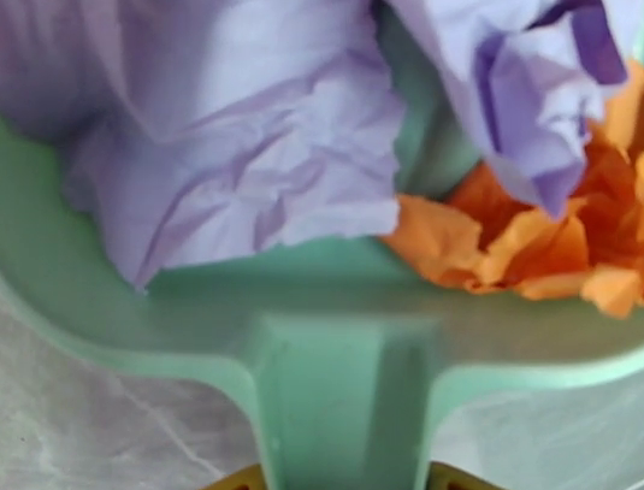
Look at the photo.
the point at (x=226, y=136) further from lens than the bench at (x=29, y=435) No
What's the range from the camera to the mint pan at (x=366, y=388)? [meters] 0.069
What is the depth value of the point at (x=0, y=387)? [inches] 5.1
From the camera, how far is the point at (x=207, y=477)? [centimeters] 12.7
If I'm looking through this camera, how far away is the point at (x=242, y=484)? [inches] 3.2
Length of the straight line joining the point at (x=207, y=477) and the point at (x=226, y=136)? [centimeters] 9.7
